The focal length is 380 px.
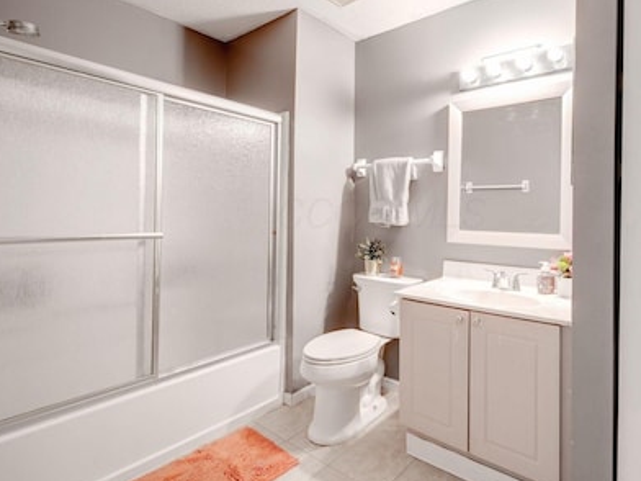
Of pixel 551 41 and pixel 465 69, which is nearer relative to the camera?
pixel 551 41

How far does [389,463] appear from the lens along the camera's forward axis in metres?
1.81

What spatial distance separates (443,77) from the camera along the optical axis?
83.5 inches

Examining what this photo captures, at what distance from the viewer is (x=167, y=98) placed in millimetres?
1935

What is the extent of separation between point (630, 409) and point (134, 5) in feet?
10.3

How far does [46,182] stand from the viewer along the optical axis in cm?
167

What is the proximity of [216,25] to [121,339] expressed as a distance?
6.56 feet

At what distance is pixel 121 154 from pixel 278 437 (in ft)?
5.20

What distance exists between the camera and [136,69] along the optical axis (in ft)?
8.03

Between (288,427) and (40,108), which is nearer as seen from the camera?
(40,108)

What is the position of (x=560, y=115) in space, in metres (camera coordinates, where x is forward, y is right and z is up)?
(1.68, 1.21, 0.63)

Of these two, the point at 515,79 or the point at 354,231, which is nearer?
the point at 515,79

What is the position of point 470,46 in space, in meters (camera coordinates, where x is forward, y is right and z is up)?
(2.00, 0.88, 1.13)

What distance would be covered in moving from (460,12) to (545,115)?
0.83 meters

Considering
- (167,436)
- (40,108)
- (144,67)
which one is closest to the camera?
(40,108)

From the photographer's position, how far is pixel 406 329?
179 centimetres

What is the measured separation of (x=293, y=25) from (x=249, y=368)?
2044 millimetres

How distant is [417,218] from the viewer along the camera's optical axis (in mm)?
2321

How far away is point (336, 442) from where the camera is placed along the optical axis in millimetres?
1991

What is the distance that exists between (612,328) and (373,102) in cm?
196

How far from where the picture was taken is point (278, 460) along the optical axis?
1909 millimetres

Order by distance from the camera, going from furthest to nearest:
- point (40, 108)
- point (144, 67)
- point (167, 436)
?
point (144, 67) > point (167, 436) > point (40, 108)

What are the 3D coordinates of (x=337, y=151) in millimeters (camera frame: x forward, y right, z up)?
(2562, 145, 620)
